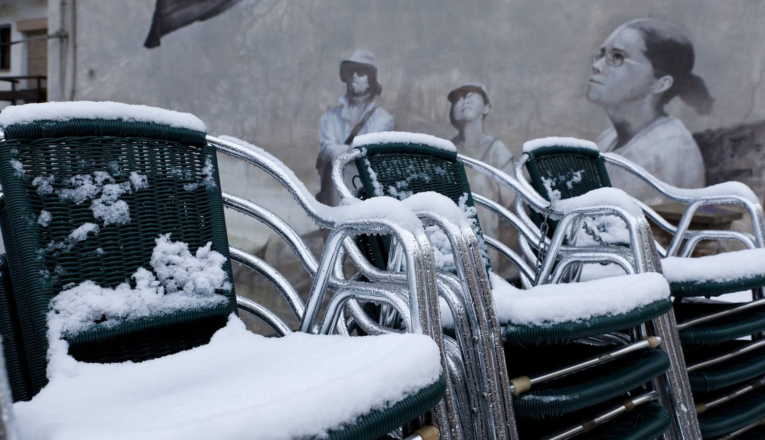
Operator: closer one? the woven rattan backrest seen at (412, 180) / the snow pile seen at (572, 300)
Format: JSON
Robot: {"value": "snow pile"}
Operator: In the actual world, the woven rattan backrest seen at (412, 180) is how far from the snow pile seen at (572, 300)? Measure in feet. Format: JSON
Robot: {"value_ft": 2.6}
Operator: Do you think pixel (739, 281) or pixel (22, 319) is closer to the camera? Format: JSON
Robot: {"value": "pixel (22, 319)"}
Operator: If I'm looking through this camera, how far away is pixel (387, 165)? Measure in feet. Format: JSON
Robot: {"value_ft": 8.3}
